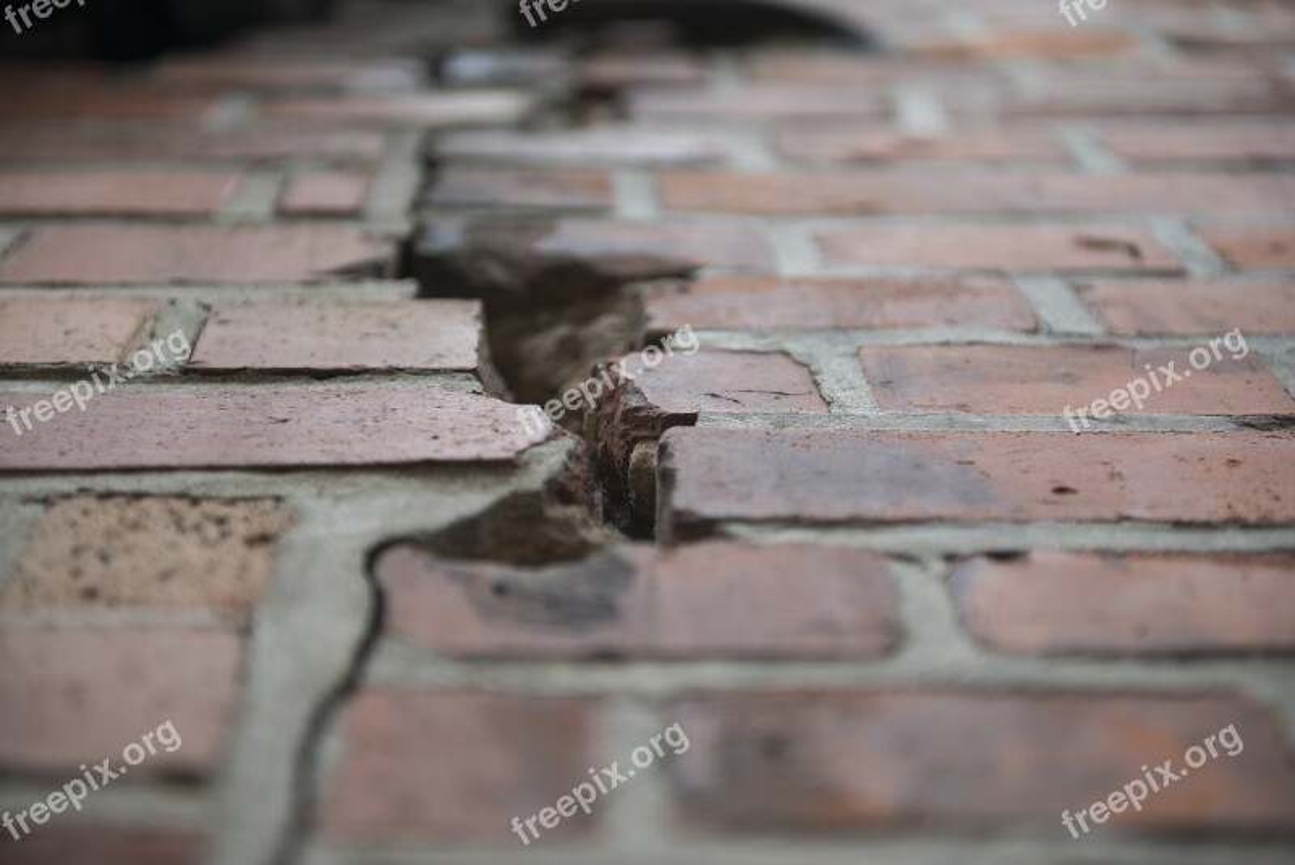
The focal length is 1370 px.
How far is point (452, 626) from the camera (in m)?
0.547
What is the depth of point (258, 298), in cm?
73.2
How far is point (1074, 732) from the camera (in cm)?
51.7
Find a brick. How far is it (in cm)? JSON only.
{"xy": [648, 605], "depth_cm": 55.5}
